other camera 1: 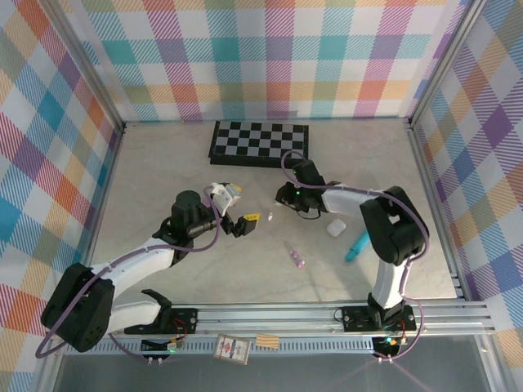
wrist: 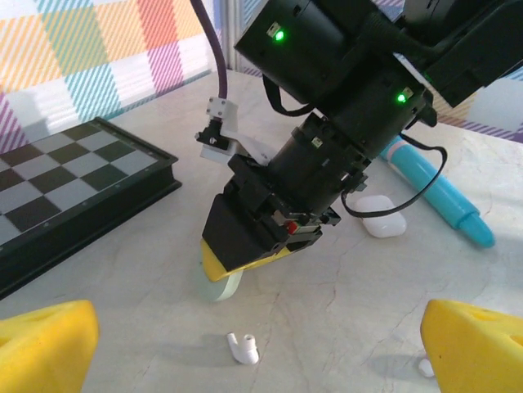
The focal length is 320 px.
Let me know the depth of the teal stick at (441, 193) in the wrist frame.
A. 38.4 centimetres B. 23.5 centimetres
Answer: A. 38.4 centimetres
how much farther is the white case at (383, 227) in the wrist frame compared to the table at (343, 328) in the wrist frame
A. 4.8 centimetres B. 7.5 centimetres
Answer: B. 7.5 centimetres
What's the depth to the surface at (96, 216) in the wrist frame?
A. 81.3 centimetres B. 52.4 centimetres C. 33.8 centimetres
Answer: C. 33.8 centimetres
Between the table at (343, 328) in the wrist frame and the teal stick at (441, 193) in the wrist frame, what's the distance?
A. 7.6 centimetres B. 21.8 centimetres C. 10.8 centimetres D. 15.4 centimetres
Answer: B. 21.8 centimetres
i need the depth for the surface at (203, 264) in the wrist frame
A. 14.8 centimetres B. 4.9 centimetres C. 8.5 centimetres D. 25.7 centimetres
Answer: D. 25.7 centimetres
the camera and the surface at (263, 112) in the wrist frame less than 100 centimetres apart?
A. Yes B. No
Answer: A. Yes
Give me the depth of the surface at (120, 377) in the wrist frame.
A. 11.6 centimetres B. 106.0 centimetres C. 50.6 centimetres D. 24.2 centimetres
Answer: D. 24.2 centimetres
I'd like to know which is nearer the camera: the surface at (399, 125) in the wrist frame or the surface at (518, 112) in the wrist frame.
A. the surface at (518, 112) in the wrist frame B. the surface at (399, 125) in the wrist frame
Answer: B. the surface at (399, 125) in the wrist frame
